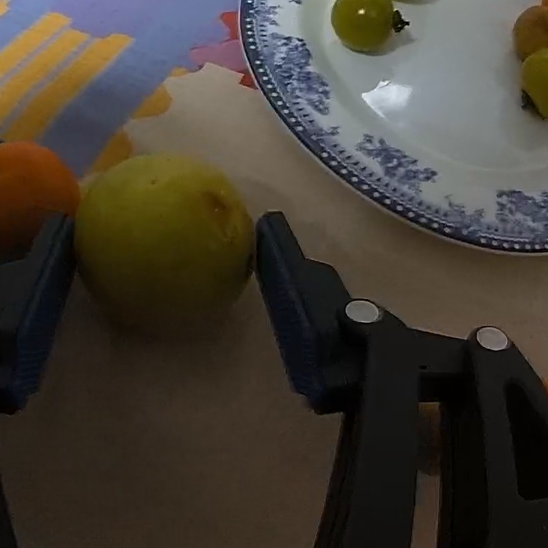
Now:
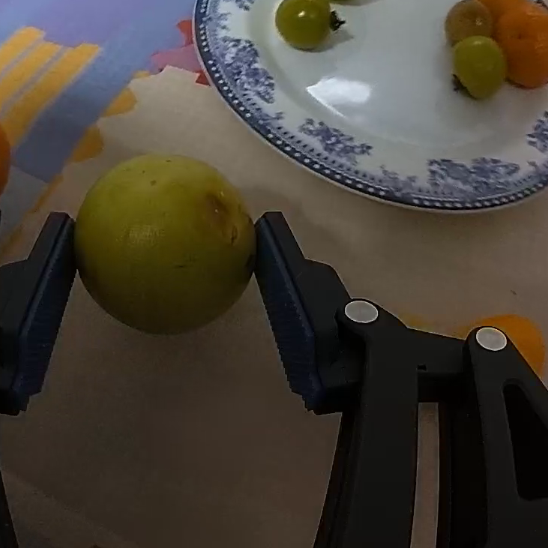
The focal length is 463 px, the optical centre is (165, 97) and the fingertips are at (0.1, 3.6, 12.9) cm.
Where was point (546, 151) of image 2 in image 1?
out of view
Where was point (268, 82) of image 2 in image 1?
[322, 89]
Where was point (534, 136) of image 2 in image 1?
out of view
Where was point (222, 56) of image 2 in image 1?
[271, 56]
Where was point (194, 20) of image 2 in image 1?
[240, 13]
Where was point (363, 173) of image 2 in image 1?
[428, 205]
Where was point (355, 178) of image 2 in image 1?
[419, 210]
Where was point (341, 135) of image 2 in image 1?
[403, 157]
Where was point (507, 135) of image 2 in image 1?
out of view
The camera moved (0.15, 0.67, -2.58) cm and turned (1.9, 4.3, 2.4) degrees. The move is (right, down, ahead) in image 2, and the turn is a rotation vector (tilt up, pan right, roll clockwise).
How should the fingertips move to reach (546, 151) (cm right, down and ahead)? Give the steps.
Same point in image 1: out of view, so can't triangulate
Depth ~ 14.7 cm
Right of the camera ~ 16.4 cm
Down from the camera ~ 2.3 cm
Offset = (right, down, depth) - fingertips = (16.4, 2.3, 14.7) - (0.1, 3.6, 12.9) = (16.3, -1.3, 1.8) cm
Is that point where the fingertips would close? no
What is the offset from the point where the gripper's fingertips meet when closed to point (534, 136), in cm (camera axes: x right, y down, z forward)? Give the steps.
Same point in image 1: out of view, so can't triangulate
Depth ~ 15.5 cm
Right of the camera ~ 16.3 cm
Down from the camera ~ 1.7 cm
Offset = (right, down, depth) - fingertips = (16.3, 1.7, 15.5) - (0.1, 3.6, 12.9) = (16.2, -1.9, 2.6) cm
Is that point where the fingertips would close? no
